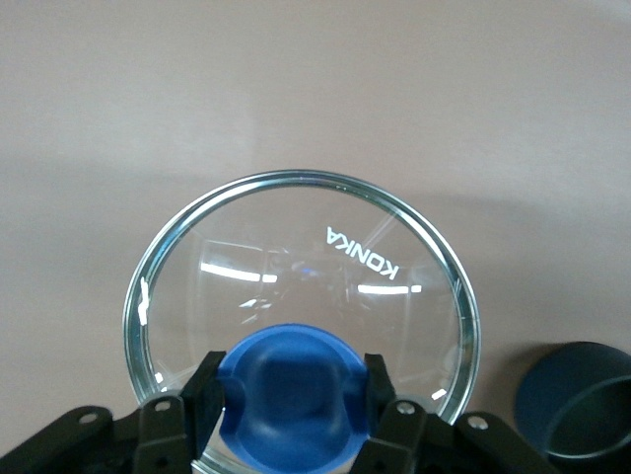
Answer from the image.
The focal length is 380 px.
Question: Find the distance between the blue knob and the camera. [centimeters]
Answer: roughly 15 cm

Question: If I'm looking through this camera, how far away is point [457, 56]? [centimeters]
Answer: roughly 40 cm

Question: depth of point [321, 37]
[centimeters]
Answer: roughly 40 cm

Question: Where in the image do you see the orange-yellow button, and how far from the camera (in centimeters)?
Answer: not in the image

